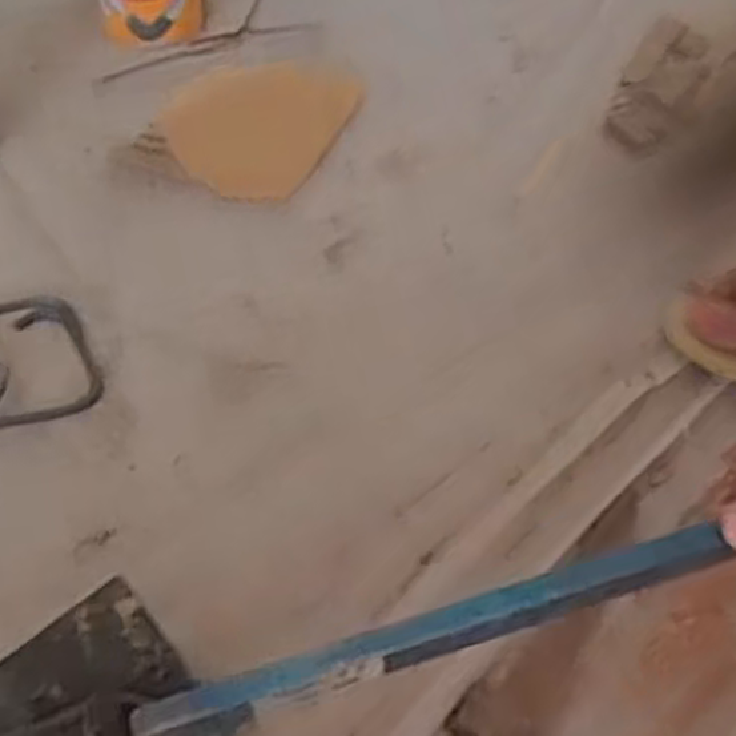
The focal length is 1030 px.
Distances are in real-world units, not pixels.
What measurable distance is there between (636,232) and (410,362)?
0.215 metres

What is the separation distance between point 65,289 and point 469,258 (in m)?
0.276

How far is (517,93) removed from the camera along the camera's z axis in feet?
2.785

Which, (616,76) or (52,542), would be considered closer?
(52,542)

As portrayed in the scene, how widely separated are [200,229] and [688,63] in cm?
46.7

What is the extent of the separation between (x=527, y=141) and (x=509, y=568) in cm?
37.4

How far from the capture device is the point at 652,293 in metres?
0.724

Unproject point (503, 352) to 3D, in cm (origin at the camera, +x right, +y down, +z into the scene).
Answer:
(8.7, -1.1, 67.2)

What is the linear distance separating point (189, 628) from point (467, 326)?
0.273 meters

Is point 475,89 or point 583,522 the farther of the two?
point 475,89

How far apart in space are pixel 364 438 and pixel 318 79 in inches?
13.15

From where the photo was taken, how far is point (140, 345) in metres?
0.649

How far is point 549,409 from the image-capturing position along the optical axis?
63.9 centimetres

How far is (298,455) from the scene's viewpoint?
60.6cm

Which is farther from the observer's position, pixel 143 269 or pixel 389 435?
pixel 143 269

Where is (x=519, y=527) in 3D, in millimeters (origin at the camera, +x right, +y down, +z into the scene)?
(83, 88, 582)

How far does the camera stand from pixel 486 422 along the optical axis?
631mm

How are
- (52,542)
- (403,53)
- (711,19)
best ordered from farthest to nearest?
(711,19)
(403,53)
(52,542)

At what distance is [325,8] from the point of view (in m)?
0.884

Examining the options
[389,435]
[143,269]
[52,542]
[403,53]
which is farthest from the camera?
[403,53]

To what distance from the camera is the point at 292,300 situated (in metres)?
0.686

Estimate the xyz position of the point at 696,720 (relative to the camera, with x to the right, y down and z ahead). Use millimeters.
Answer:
(159, 171, 528)

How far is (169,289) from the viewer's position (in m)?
0.677
